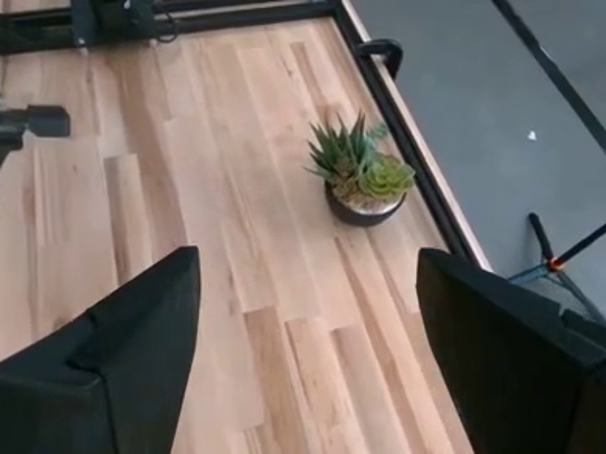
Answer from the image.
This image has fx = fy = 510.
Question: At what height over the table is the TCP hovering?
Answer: about 0.471 m

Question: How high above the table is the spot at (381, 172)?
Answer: about 0.079 m

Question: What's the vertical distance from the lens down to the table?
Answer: about 0.571 m

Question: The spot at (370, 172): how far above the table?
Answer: about 0.079 m

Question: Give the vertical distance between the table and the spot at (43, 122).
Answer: about 0.229 m

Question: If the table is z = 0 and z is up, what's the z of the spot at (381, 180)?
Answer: about 0.077 m

